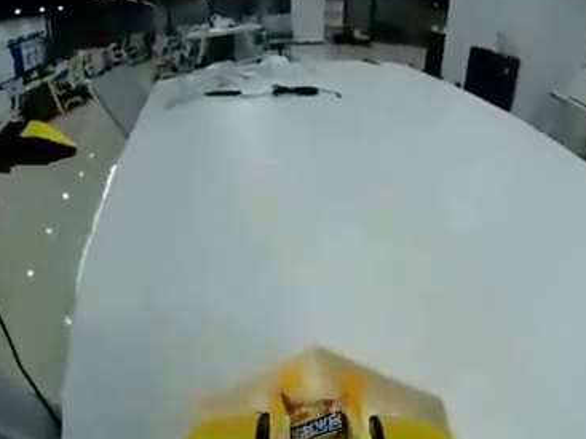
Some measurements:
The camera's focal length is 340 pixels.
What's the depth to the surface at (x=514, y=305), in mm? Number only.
324

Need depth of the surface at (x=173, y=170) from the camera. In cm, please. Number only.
61.0

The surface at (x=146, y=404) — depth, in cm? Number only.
25.1

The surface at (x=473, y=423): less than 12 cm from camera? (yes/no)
No.

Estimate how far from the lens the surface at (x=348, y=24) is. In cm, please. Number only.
553.8

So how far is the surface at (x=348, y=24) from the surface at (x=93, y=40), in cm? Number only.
472.8

